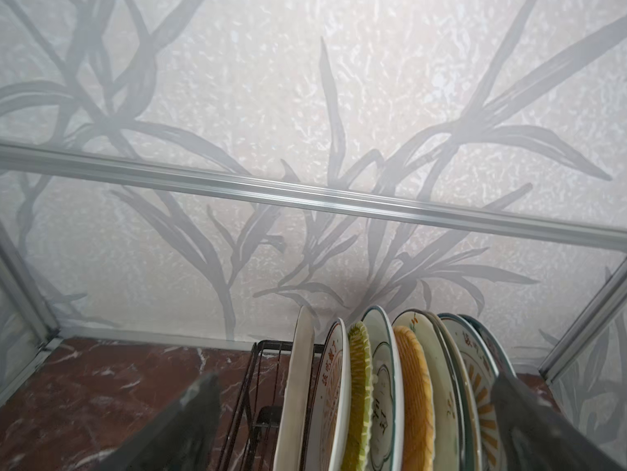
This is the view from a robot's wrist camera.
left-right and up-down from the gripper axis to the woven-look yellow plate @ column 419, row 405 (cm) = 5 right, then 15 down
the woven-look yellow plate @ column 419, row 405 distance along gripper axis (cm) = 9
